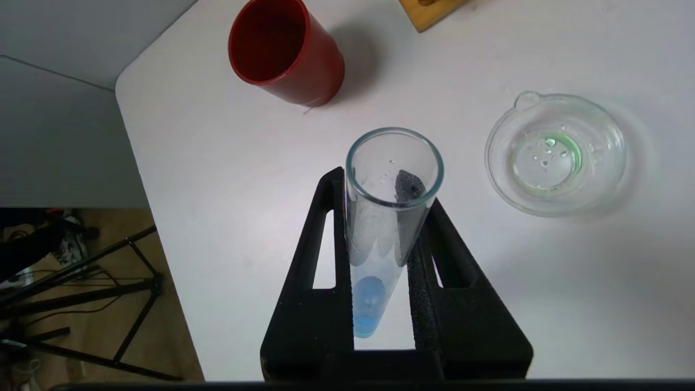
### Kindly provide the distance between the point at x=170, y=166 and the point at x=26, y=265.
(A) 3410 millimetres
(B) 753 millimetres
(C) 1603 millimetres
(C)

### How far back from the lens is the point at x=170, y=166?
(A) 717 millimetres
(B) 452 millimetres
(B)

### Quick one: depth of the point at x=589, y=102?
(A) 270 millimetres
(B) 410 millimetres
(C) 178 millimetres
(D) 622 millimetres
(A)

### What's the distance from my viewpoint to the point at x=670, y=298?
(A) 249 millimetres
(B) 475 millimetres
(A)

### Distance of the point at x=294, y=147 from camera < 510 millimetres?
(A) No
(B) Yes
(B)

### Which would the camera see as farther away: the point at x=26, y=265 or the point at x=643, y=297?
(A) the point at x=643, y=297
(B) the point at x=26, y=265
(B)

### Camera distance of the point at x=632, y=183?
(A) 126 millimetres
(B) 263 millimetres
(B)

